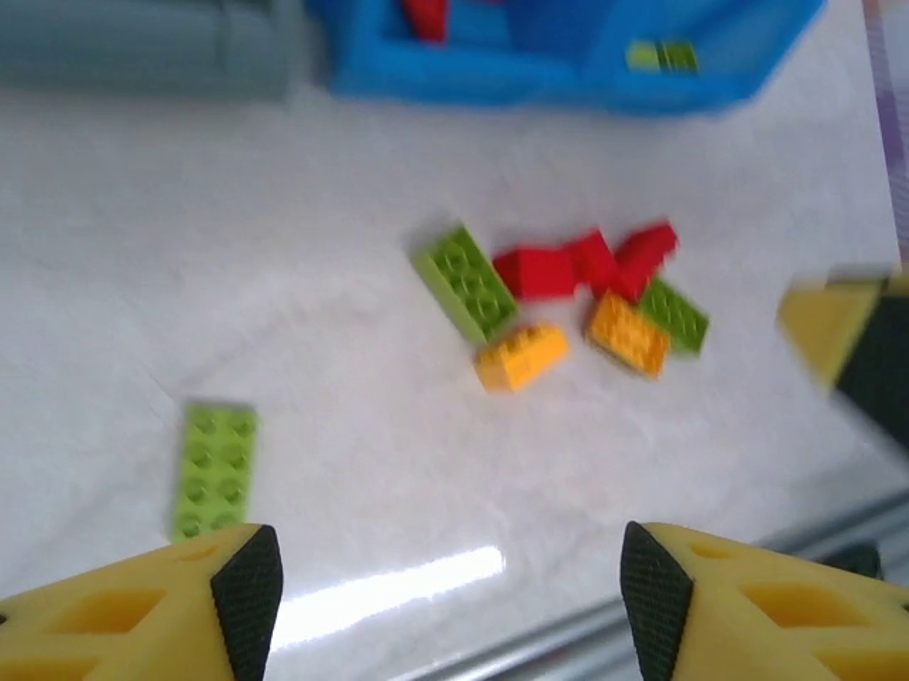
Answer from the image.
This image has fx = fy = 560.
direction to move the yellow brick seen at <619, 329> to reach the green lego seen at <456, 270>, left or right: left
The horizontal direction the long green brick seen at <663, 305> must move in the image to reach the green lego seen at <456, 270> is left.
